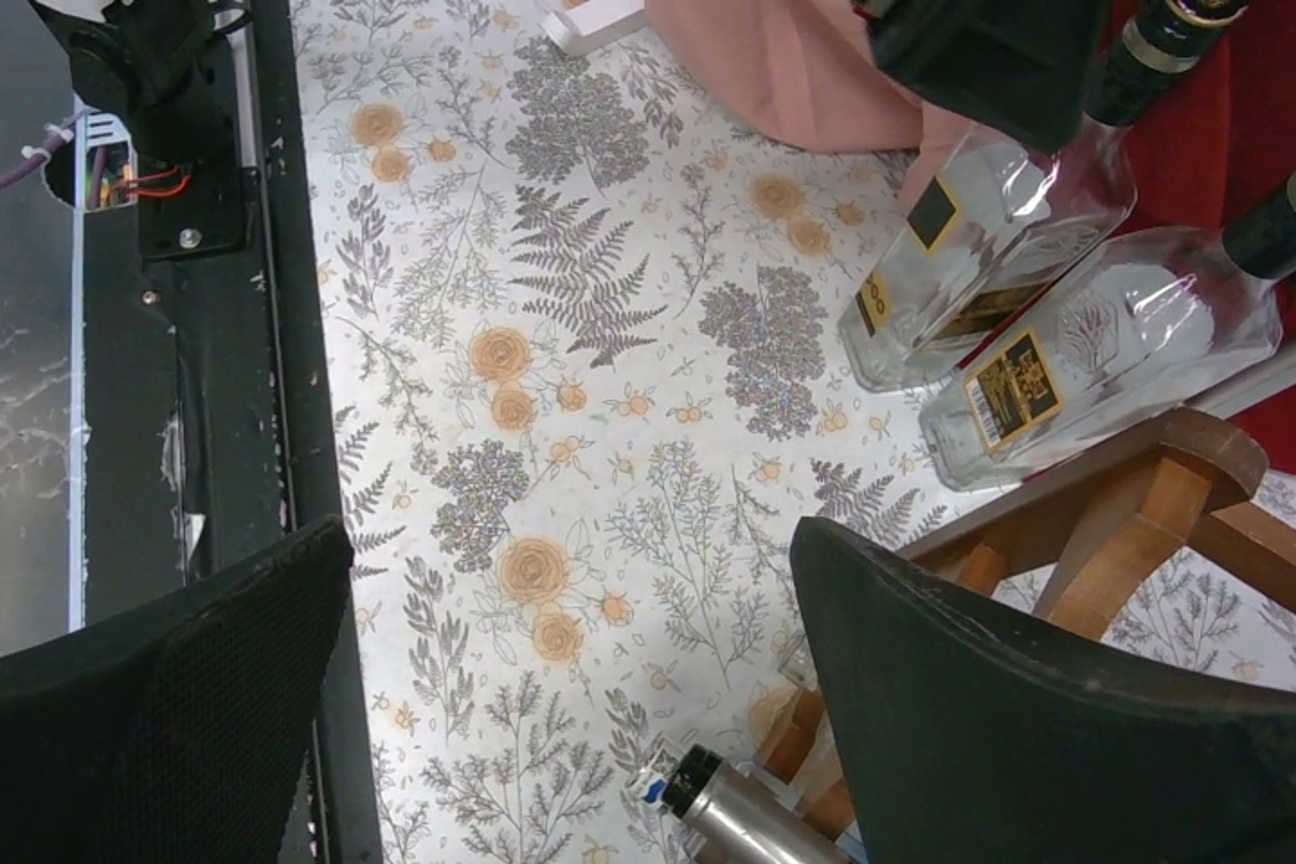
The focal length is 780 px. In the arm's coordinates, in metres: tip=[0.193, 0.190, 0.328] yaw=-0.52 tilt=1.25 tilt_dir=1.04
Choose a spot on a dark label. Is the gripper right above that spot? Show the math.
Dark label: at (1012, 395)
Where the gripper would land: (563, 677)
Offset right in the picture ~ 0.237 m
Offset up in the picture ~ 0.136 m
Picture right, in the arm's axes = (cos(yaw), sin(yaw)) = (cos(-0.52), sin(-0.52)) = (0.868, -0.497)
Picture up, in the arm's axes = (-sin(yaw), cos(yaw)) = (0.497, 0.868)
Move = offset right * picture right + offset up * picture up = 0.237 * (0.868, -0.497) + 0.136 * (0.497, 0.868) = (0.273, 0.000) m
New position = tip + move = (0.193, 0.190) + (0.273, 0.000) = (0.466, 0.190) m
Length of the move = sqrt(0.273**2 + 0.000**2) = 0.273 m
Lined up (within 0.02 m)? 0.273 >= 0.02, so no
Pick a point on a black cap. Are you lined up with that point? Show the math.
Black cap: at (701, 764)
Where the gripper would land: (563, 677)
Offset right in the picture ~ 0.053 m
Offset up in the picture ~ -0.044 m
Picture right, in the arm's axes = (cos(yaw), sin(yaw)) = (cos(-0.52), sin(-0.52)) = (0.868, -0.497)
Picture up, in the arm's axes = (-sin(yaw), cos(yaw)) = (0.497, 0.868)
Move = offset right * picture right + offset up * picture up = 0.053 * (0.868, -0.497) + (-0.044) * (0.497, 0.868) = (0.024, -0.065) m
New position = tip + move = (0.193, 0.190) + (0.024, -0.065) = (0.217, 0.125) m
Length of the move = sqrt(0.024**2 + (-0.065)**2) = 0.069 m
Lined up (within 0.02 m)? 0.069 >= 0.02, so no
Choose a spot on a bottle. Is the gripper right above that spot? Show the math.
Bottle: at (1156, 323)
Where the gripper would land: (563, 677)
Offset right in the picture ~ 0.251 m
Offset up in the picture ~ 0.130 m
Picture right, in the arm's axes = (cos(yaw), sin(yaw)) = (cos(-0.52), sin(-0.52)) = (0.868, -0.497)
Picture up, in the arm's axes = (-sin(yaw), cos(yaw)) = (0.497, 0.868)
Move = offset right * picture right + offset up * picture up = 0.251 * (0.868, -0.497) + 0.130 * (0.497, 0.868) = (0.282, -0.012) m
New position = tip + move = (0.193, 0.190) + (0.282, -0.012) = (0.475, 0.178) m
Length of the move = sqrt(0.282**2 + (-0.012)**2) = 0.282 m
Lined up (within 0.02 m)? 0.282 >= 0.02, so no
